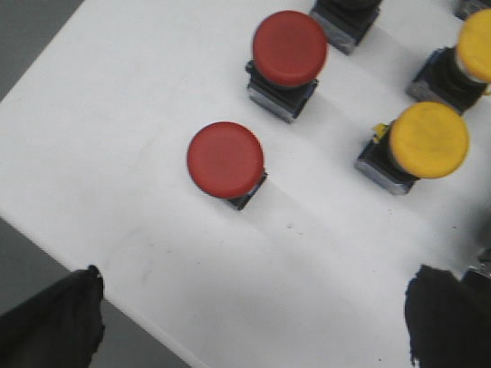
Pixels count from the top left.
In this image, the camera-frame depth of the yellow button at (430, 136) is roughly 0.221m.
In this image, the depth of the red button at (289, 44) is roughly 0.222m.
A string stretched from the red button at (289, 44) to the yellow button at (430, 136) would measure 0.083m.
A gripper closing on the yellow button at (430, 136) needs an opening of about 0.038m.
